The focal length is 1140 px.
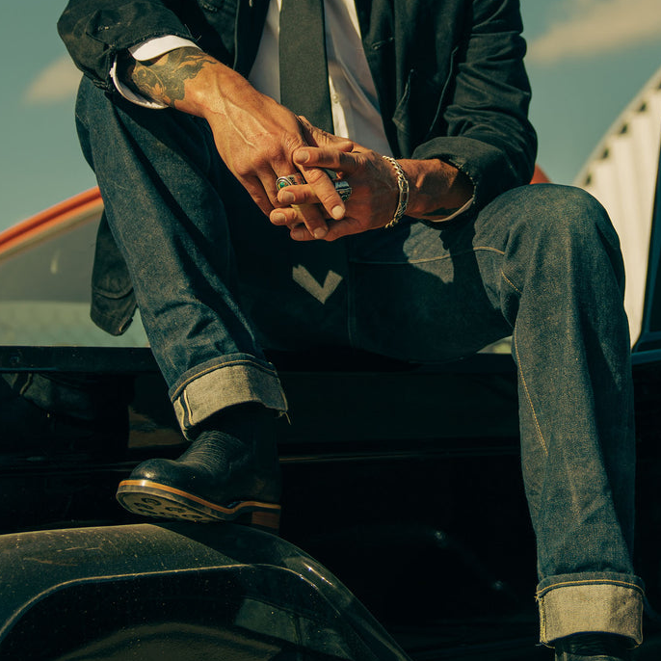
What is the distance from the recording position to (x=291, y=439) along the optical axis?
180 cm

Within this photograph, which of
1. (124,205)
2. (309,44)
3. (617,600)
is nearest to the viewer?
(617,600)

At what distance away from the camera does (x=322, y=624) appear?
4.86 feet

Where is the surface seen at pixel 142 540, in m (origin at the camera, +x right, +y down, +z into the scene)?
(-0.23, 0.26, 1.44)

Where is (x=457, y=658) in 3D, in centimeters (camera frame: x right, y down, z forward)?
(21, 55, 197)

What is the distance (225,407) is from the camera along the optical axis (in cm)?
158

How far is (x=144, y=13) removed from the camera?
6.10 feet

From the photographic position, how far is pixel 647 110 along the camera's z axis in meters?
7.80

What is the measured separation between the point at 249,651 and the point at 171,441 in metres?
0.41

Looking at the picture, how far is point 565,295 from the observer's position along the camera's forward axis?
5.30 feet

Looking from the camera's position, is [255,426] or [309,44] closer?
[255,426]

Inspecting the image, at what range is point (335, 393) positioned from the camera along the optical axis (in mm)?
1846

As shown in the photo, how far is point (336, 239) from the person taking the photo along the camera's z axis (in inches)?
74.6

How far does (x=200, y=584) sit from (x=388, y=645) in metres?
0.29

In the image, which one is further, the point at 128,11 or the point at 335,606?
the point at 128,11

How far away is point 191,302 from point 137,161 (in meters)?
0.28

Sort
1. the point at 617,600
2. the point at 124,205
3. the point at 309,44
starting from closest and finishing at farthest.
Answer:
the point at 617,600 < the point at 124,205 < the point at 309,44

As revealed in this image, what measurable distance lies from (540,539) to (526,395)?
0.20m

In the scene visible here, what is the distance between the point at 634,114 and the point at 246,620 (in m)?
7.12

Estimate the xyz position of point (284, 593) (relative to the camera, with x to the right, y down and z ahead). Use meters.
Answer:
(-0.06, 0.33, 1.47)

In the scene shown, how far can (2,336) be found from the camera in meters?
3.31

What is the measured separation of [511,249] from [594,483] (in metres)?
0.38

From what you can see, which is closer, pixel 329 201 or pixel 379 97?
pixel 329 201
